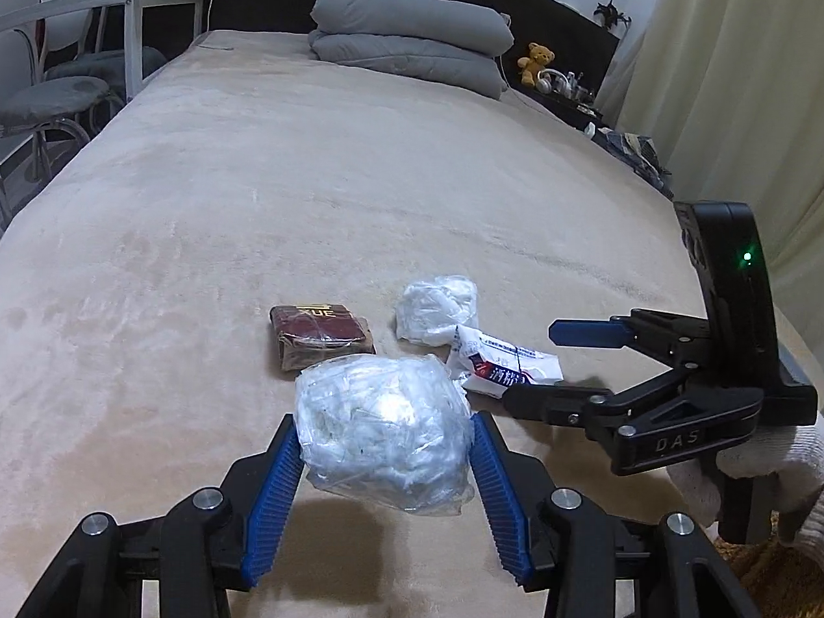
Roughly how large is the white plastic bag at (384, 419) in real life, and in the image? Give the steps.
Actual span ≈ 4.0 cm
Opposite edges: (384, 357), (384, 504)
Span in the image = 504 - 357 = 147 px
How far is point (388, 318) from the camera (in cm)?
28.3
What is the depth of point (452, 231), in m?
0.38
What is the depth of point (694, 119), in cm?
124.7
